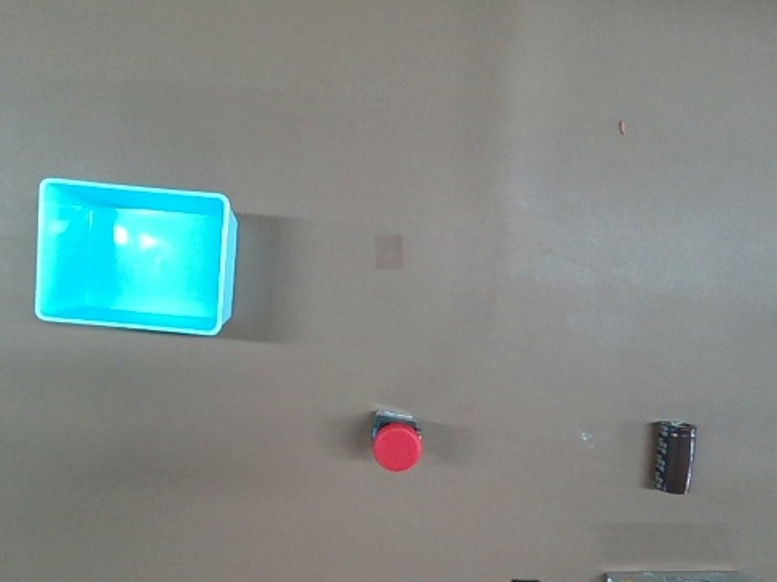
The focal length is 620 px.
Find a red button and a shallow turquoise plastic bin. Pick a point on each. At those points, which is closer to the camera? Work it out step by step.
Red button: pixel (399, 444), depth: about 49.2 cm
Shallow turquoise plastic bin: pixel (133, 257), depth: about 54.1 cm
Compare the depths: 49.2 < 54.1
Closer to the camera: red button
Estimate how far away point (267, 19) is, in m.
0.52
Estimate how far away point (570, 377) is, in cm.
56.1
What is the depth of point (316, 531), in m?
0.57
